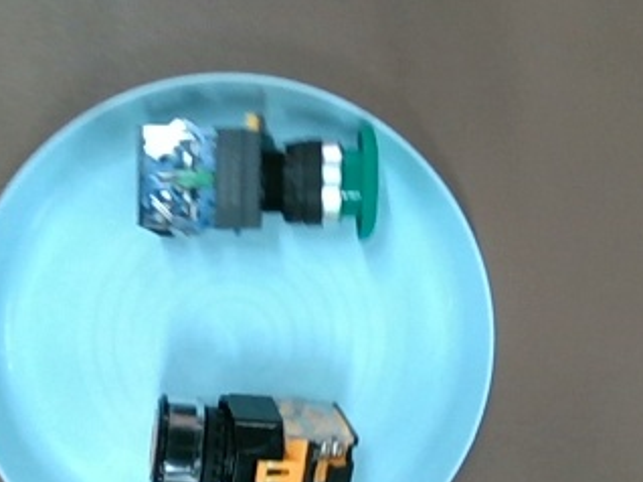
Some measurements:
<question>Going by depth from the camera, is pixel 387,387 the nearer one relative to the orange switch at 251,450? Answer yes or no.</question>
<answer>no</answer>
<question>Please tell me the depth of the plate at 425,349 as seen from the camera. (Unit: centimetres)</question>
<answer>about 28.7 centimetres</answer>
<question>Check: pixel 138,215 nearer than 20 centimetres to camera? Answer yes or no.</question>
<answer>no</answer>
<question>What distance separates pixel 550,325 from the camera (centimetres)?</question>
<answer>about 29.6 centimetres</answer>
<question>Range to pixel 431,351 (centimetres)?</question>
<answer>about 28.7 centimetres</answer>
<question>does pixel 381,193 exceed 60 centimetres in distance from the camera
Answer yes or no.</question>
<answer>no</answer>
